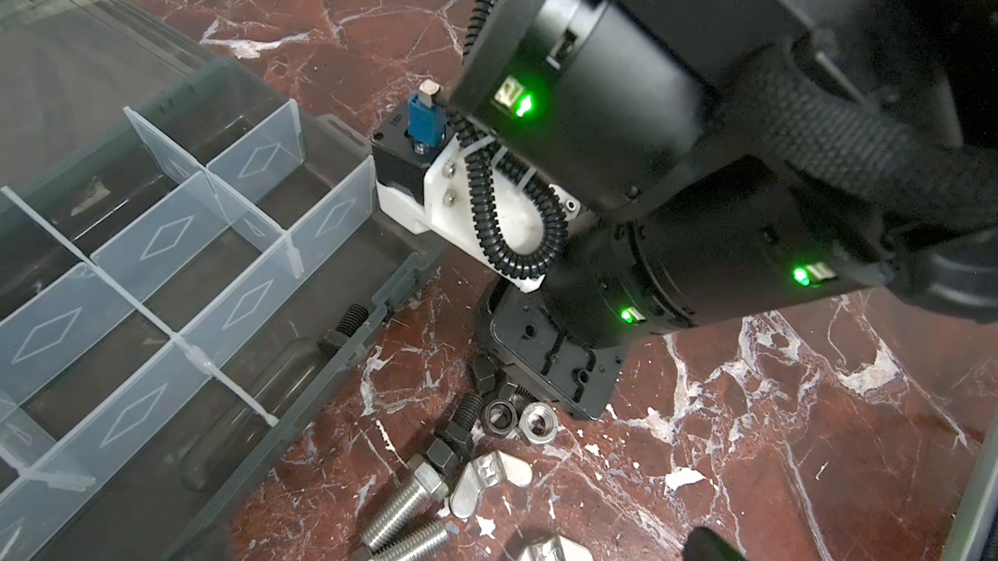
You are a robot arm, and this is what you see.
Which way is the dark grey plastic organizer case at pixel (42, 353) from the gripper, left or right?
left
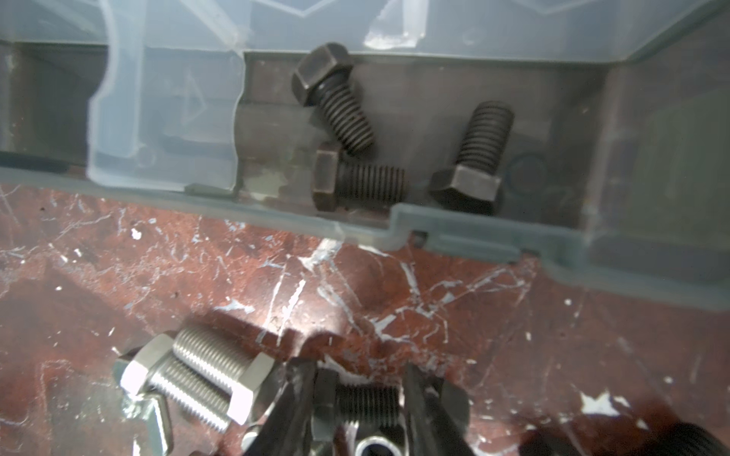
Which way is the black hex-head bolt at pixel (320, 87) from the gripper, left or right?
left
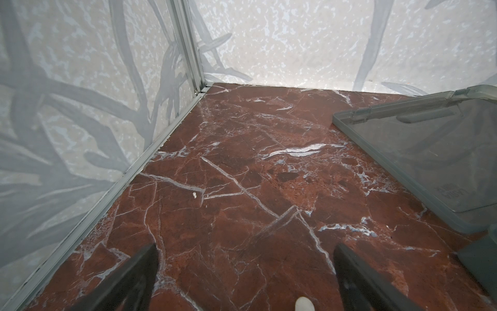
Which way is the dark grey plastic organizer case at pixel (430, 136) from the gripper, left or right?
right
